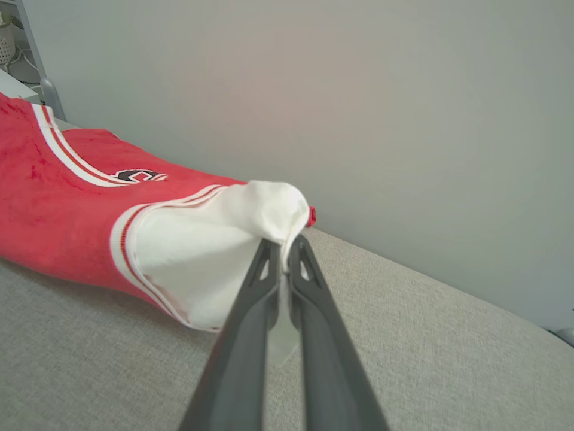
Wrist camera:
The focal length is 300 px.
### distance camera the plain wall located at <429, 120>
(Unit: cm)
approx. 37.3 centimetres

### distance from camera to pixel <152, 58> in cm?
approx. 49.1 centimetres

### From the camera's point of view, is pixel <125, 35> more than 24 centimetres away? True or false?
true

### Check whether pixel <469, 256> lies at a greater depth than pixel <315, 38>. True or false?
true

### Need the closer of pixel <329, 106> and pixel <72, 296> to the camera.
pixel <72, 296>

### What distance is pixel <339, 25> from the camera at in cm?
approx. 34.9 centimetres

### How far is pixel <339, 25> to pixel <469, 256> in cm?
approx. 38.4 centimetres

